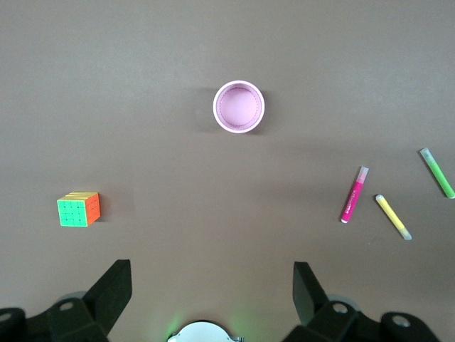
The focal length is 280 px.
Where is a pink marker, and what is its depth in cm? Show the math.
Pixel: (353, 194)
Edge pixels: (343, 222), (365, 167)
Size in pixels = √((365 - 343)² + (222 - 167)²) = 59 px
Actual size ≈ 13.1 cm
Distance from the camera = focal length · actual size / size in pixels = 280 · 13.1 / 59 = 62.2 cm
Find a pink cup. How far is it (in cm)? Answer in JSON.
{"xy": [238, 107], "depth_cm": 57.2}
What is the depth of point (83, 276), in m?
0.686
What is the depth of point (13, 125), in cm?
59.9
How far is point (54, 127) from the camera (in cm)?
59.8
